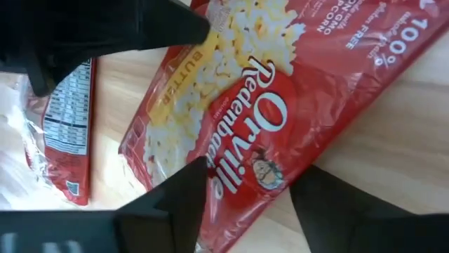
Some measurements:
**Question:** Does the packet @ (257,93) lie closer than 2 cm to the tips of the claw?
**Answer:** no

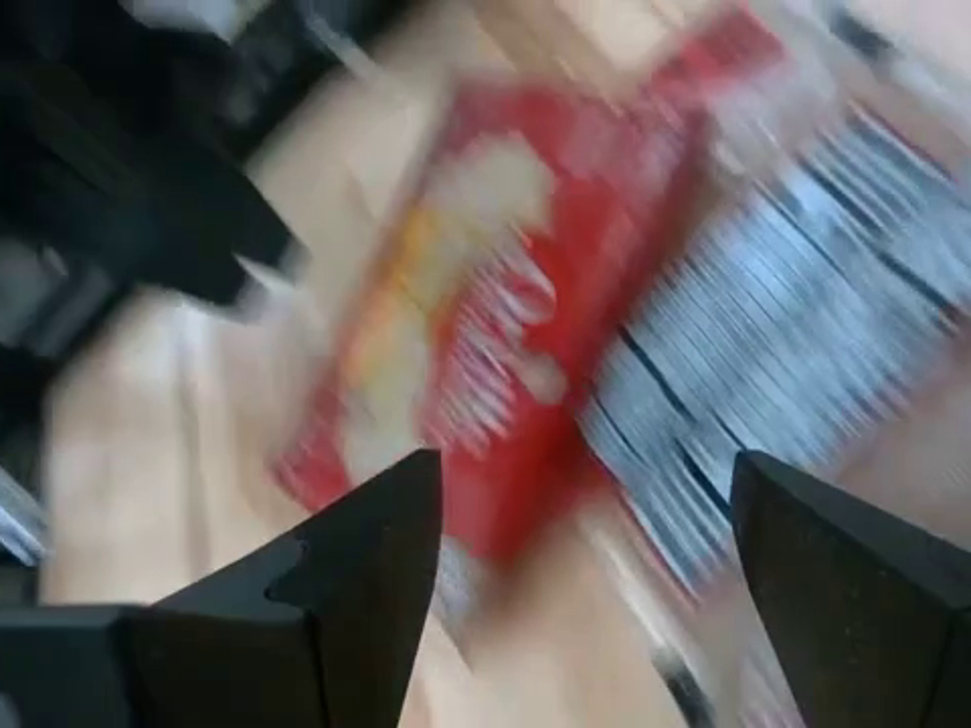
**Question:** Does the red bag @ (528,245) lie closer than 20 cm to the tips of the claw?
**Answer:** yes

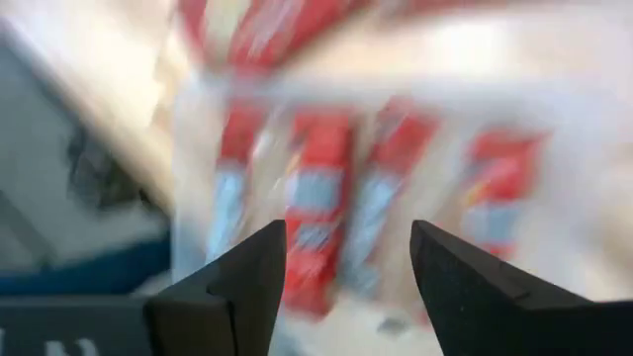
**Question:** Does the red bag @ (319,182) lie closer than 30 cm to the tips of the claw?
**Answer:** yes

